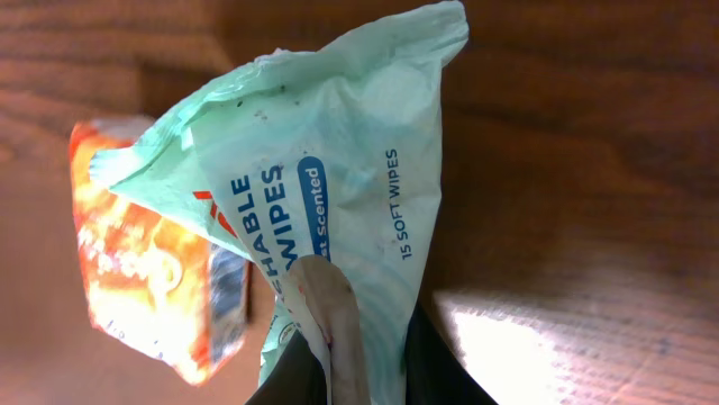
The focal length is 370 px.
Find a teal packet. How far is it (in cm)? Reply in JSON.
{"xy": [303, 140], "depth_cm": 7.2}
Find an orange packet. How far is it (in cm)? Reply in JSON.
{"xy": [165, 281], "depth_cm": 9.9}
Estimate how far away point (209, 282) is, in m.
0.102
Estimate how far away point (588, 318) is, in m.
0.089
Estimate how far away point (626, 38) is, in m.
0.072
